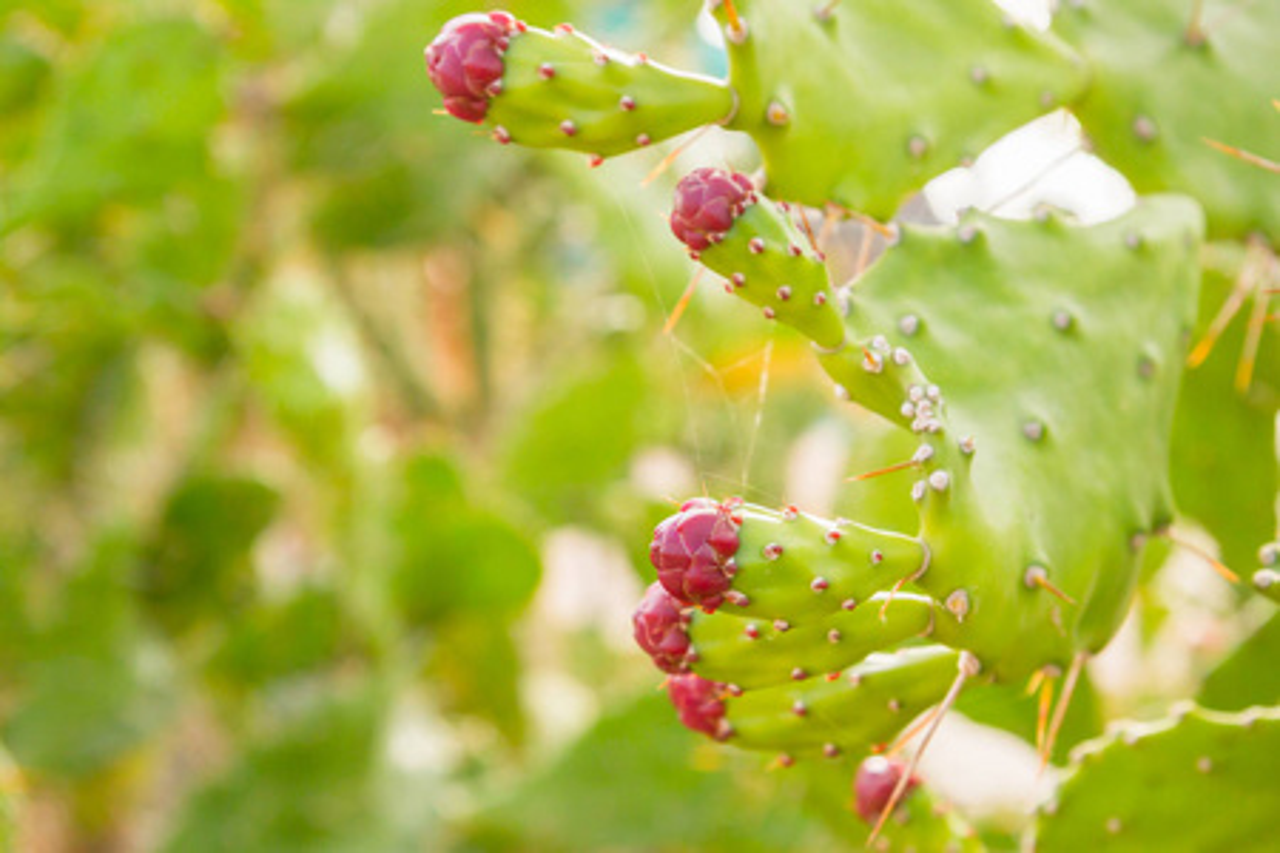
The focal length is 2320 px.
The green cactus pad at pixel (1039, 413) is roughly 7.3cm across.
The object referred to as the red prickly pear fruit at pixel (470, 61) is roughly 2.0cm long.
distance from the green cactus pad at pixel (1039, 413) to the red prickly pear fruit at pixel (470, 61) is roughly 13.9cm
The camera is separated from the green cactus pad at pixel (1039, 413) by 47.4cm.
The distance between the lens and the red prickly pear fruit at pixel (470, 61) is 42.5cm.
